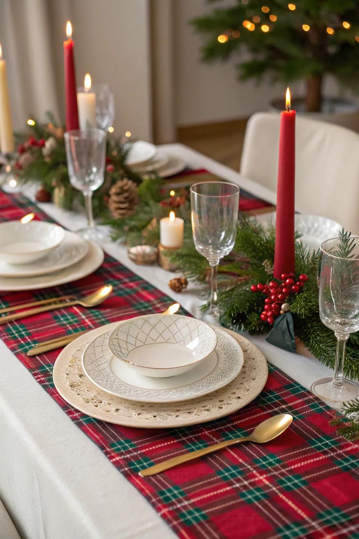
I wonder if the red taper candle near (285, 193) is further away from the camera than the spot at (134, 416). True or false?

true

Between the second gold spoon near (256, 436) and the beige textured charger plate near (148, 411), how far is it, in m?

approx. 0.145 m

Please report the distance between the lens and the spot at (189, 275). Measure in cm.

approx. 164.7 cm

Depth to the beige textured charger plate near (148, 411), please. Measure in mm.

approx. 1263 mm

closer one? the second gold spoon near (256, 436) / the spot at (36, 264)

the second gold spoon near (256, 436)

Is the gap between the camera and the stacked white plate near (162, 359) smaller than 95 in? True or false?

true

